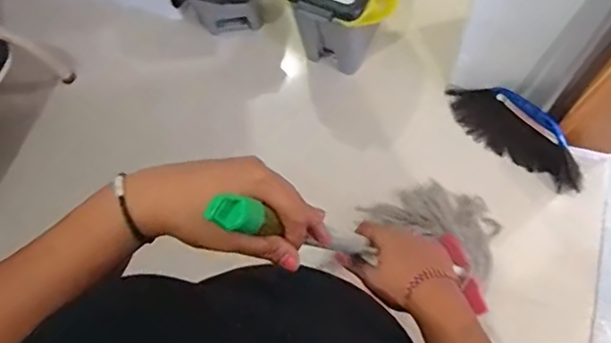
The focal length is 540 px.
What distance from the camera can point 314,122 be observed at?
1.512m

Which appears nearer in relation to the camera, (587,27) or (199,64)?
(587,27)

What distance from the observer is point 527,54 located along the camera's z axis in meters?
1.179

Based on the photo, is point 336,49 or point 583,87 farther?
point 336,49

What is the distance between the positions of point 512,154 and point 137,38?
1069 mm

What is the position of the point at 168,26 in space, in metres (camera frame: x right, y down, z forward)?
(-0.383, -0.411, 1.506)

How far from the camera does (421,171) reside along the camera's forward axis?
1.415 meters

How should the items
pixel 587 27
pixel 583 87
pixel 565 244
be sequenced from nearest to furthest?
pixel 587 27 < pixel 583 87 < pixel 565 244

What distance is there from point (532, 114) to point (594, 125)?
0.148m

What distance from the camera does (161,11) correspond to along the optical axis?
59.01 inches

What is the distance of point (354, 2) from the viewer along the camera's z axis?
1.122 meters

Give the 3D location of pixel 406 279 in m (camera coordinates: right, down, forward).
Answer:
(0.098, 0.100, 0.529)

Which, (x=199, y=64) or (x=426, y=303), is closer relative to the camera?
(x=426, y=303)

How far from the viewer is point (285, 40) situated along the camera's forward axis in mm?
1485

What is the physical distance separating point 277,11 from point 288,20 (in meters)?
0.042

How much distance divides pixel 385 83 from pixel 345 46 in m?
0.151

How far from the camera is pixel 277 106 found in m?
1.529

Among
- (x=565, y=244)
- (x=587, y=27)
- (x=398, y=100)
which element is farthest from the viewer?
(x=398, y=100)

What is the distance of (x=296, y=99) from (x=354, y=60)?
0.649 ft

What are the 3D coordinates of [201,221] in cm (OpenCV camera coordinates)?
(-7.1, 3.3, 38.6)

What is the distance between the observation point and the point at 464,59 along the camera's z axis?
1298 mm

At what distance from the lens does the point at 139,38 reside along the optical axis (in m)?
1.537

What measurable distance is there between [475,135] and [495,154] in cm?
6.9
